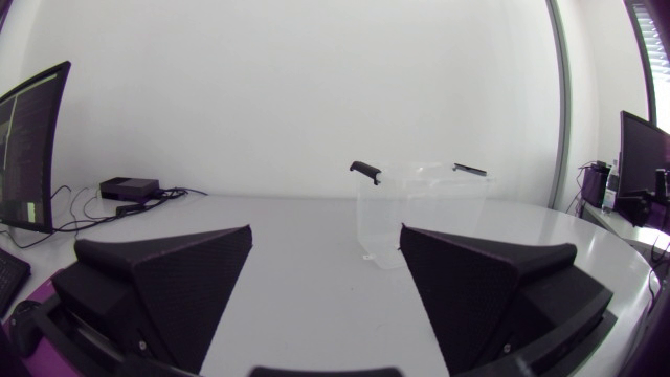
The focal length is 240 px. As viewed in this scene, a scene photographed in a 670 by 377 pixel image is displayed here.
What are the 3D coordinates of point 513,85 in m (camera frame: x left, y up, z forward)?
(-0.882, 0.400, 0.799)

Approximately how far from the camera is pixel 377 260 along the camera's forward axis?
0.417m

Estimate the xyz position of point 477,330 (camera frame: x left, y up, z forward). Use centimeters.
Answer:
(-4.3, -4.5, 4.5)

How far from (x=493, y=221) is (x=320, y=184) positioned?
602mm

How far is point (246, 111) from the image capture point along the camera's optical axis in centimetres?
73.9

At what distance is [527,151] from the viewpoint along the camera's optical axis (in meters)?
0.877

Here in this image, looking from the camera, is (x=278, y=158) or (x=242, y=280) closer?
(x=242, y=280)

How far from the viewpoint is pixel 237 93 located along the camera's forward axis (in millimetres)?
723

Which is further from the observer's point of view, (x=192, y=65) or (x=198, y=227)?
(x=192, y=65)

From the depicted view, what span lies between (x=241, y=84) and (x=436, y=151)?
73.6cm

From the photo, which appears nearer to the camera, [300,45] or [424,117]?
[300,45]

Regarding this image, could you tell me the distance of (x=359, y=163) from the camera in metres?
0.448

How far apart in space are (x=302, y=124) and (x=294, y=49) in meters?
0.255

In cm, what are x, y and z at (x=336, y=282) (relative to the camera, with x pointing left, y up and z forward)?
(-1.9, -18.6, 36.5)

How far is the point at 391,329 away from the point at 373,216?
0.209 meters

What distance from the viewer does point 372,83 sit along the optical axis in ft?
2.477

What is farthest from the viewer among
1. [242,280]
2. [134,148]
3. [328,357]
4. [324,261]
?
[134,148]

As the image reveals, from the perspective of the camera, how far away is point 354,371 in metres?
0.192

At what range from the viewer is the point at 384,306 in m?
0.304

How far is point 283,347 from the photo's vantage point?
224 mm

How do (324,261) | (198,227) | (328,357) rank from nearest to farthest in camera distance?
(328,357) → (324,261) → (198,227)

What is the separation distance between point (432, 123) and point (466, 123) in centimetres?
16.6

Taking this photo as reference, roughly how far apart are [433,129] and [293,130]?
50.9cm
